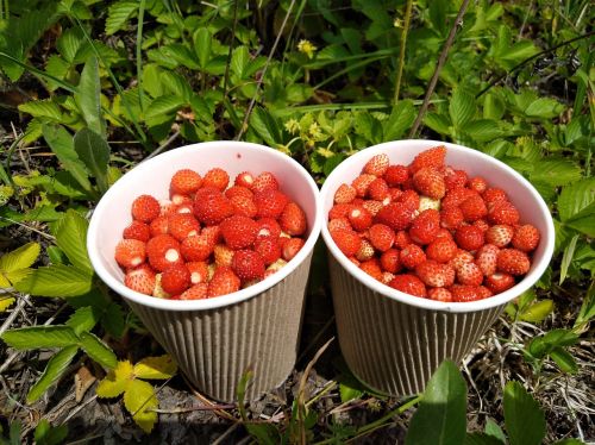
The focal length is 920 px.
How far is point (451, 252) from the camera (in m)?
0.328
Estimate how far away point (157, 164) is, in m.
0.349
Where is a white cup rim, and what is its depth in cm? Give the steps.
Location: (213, 300)
Edges: (89, 257), (318, 210)
Size in pixels = sqrt((318 - 89)^2 + (257 - 210)^2) = 234 px
Real size: about 7.8 cm
Distance from the camera = focal length * real size / size in pixels = 920 * 7.8 / 234 = 30.7 cm
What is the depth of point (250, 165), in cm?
35.9
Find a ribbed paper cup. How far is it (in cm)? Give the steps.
Location: (220, 318)
Edges: (175, 149), (256, 396)
Size in pixels = sqrt((256 - 175)^2 + (396 - 149)^2) = 260 px
Real size: about 9.5 cm
Distance from the camera = focal length * real size / size in pixels = 920 * 9.5 / 260 = 33.6 cm
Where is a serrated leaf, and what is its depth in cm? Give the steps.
Location: (56, 281)
Edges: (16, 283), (92, 280)
Size in pixels = sqrt((92 - 16)^2 + (283 - 280)^2) = 76 px
Real size: about 2.8 cm
Distance from the camera = focal length * real size / size in pixels = 920 * 2.8 / 76 = 33.9 cm
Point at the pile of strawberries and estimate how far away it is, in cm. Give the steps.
Location: (431, 230)
Edges: (336, 201), (528, 258)
Size in pixels = sqrt((528 - 336)^2 + (258 - 201)^2) = 200 px
Real size: about 7.4 cm
Distance from the camera = focal length * real size / size in pixels = 920 * 7.4 / 200 = 34.0 cm
